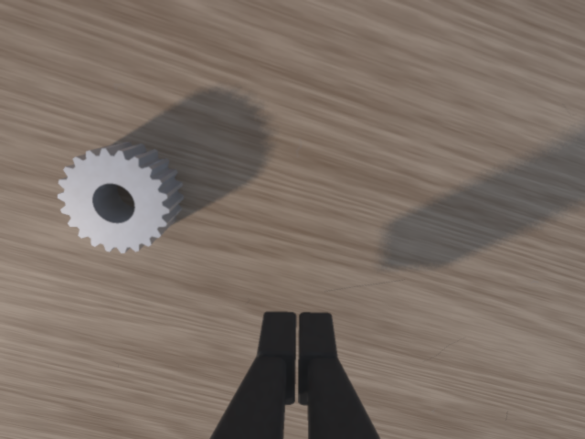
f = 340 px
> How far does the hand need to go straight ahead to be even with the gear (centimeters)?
0.9
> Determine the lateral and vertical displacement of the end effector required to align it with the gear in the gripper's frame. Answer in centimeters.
left: 5.2 / up: 3.5
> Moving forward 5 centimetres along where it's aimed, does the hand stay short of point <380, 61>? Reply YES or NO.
NO.
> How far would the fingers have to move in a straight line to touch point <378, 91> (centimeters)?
7.0
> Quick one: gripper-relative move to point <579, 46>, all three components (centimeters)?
right: 7.2 / up: 7.5 / forward: 2.1
